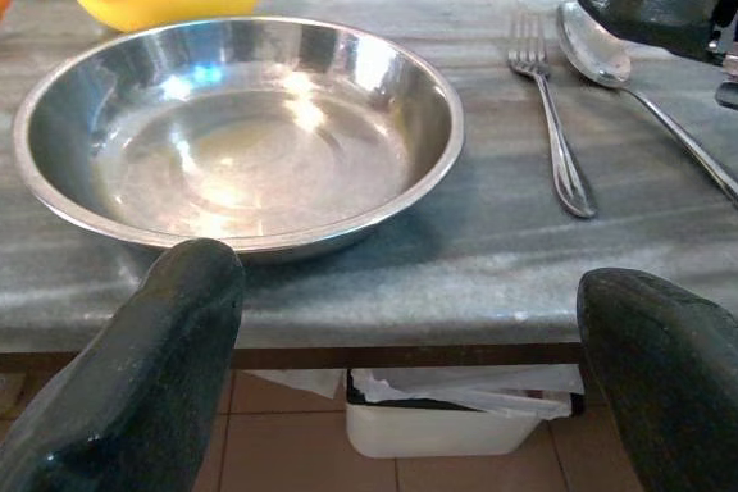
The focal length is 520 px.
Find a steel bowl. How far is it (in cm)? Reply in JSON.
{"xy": [269, 136], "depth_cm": 22.9}
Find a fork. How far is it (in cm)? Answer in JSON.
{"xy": [525, 44], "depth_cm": 31.6}
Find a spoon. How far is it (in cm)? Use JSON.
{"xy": [597, 54], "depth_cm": 29.0}
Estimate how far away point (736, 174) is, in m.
0.24
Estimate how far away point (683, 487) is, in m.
0.07
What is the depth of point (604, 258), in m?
0.20
